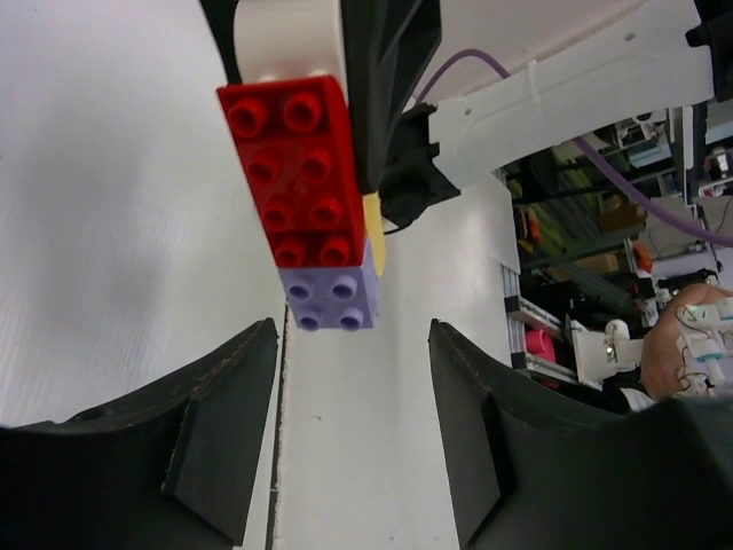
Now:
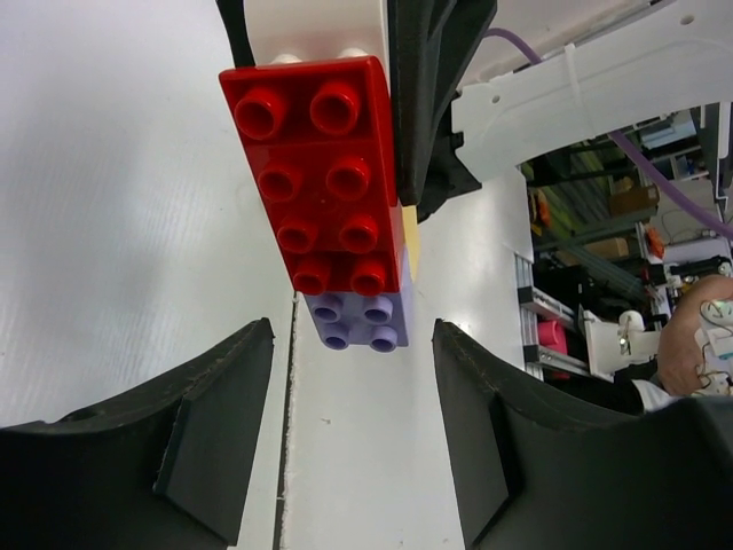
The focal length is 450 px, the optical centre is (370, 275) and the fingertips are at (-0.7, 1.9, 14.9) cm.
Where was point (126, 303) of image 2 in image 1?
[129, 301]
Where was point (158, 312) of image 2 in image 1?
[159, 309]
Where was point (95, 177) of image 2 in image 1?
[101, 184]
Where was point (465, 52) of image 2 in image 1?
[414, 72]
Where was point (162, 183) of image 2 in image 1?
[162, 191]
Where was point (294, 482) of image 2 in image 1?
[287, 475]
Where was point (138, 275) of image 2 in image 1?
[140, 275]
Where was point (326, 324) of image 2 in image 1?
[301, 305]
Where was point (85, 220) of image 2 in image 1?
[92, 223]
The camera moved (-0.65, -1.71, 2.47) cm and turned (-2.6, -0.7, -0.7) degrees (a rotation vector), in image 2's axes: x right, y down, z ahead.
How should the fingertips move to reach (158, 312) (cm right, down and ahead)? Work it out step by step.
Match in image 1: (159, 309)
Lens distortion: small
Corrected for the turn = (159, 309) rotated by (2.6, 0.7, 0.7) degrees = (166, 286)
Disparity in y = 286 − 312 = -26 px
Pixels from centre = 286 − 275 = 11 px
Depth = (focal length × move down − pixels from centre × move ahead) / disparity = (450 × (-1.71) − 11 × 2.47) / (-26) = (-769.5 − 27.17) / (-26) = -796.67 / (-26) = 30.6 cm
Right of the camera = (x − centre x) × depth / focal length = (158 − 370) × 30.6 / 450 = -14.4 cm
Down from the camera = (y − centre y) × depth / focal length = (312 − 275) × 30.6 / 450 = 2.5 cm
From the fingertips = (right, down, depth) − fingertips = (-14.4, 2.5, 30.6) − (-0.7, 1.9, 14.9) = (-13.7, 0.6, 15.7) cm
Would the fingertips close on that exact spot? no
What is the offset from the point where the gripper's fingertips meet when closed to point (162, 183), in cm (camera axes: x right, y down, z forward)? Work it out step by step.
Match in image 1: (162, 191)
Lens distortion: small, but the point shifts too little to triangulate reliably
Depth ≈ 33.2 cm
Right of the camera ≈ -15.5 cm
Down from the camera ≈ -6.8 cm
From the fingertips = (right, down, depth) − fingertips = (-15.5, -6.8, 33.2) − (-0.7, 1.9, 14.9) = (-14.8, -8.7, 18.3) cm
Would the fingertips close on that exact spot? no
